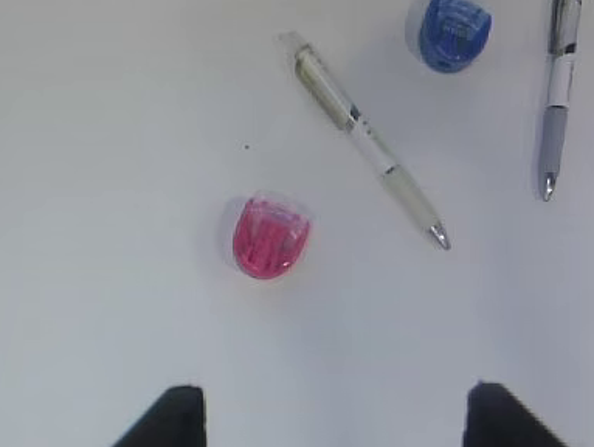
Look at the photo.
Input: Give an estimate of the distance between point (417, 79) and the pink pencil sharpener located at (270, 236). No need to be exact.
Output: 5 inches
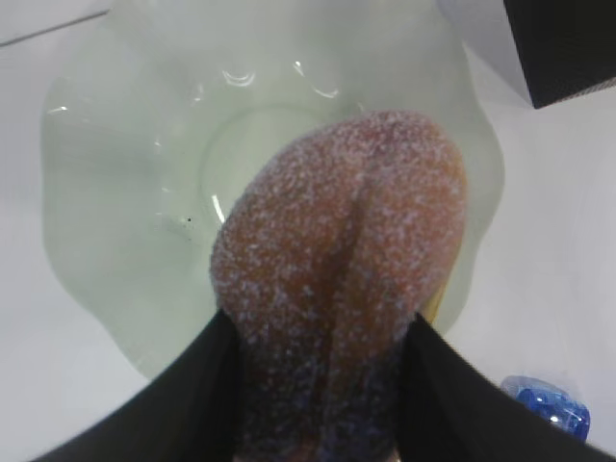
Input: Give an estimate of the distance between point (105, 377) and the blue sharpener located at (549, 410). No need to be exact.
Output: 10 inches
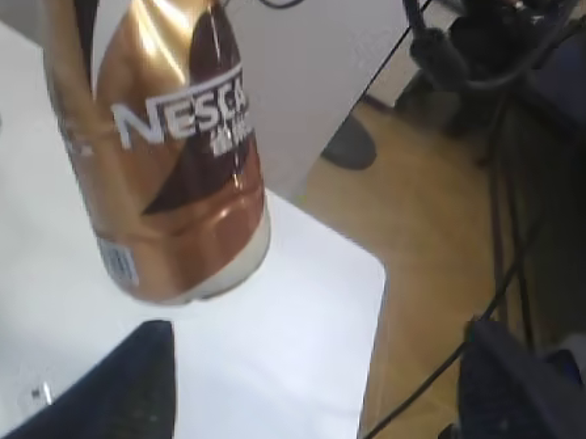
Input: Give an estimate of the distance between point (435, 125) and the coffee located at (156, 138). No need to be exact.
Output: 116 inches
